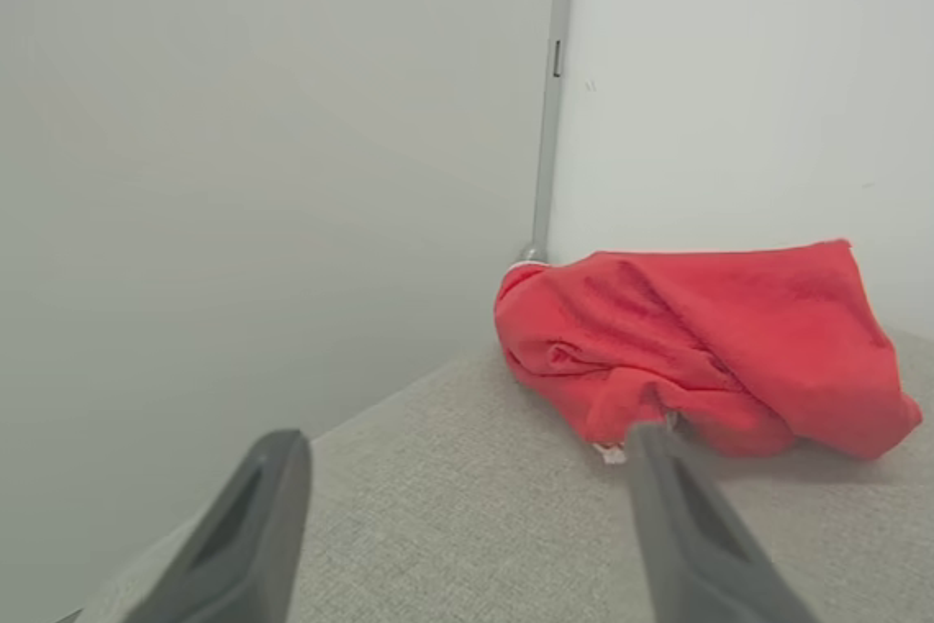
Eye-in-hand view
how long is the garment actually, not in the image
168 mm.
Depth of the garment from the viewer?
332 mm.
